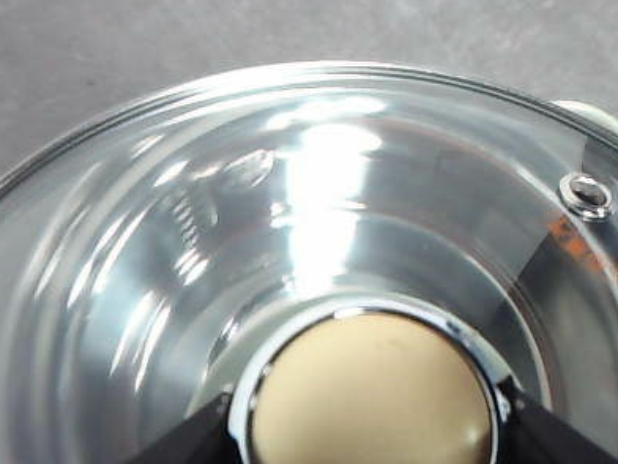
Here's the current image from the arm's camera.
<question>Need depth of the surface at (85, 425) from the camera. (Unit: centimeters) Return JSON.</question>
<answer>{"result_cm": 19.1}</answer>
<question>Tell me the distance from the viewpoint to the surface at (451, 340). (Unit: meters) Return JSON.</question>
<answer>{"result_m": 0.109}</answer>
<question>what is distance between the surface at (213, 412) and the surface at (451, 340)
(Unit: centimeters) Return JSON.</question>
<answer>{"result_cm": 4.0}</answer>
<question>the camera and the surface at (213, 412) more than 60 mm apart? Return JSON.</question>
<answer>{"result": true}</answer>
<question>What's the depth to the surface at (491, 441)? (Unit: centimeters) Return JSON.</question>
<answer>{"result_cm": 10.2}</answer>
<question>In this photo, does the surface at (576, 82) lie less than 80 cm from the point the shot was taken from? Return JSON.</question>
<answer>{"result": true}</answer>
